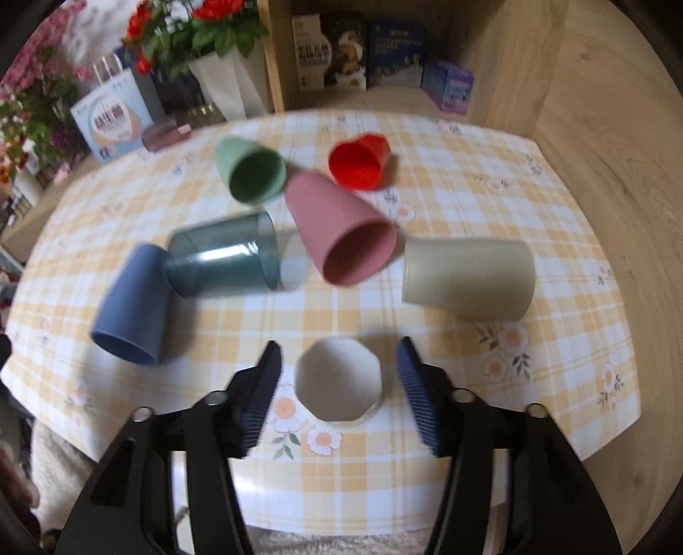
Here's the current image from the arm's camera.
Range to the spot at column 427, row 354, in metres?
0.202

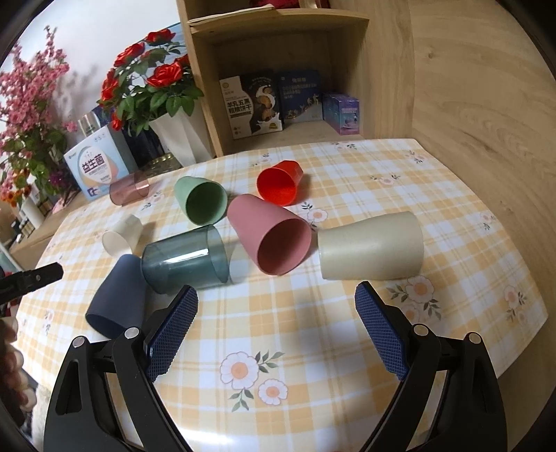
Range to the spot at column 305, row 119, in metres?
0.709

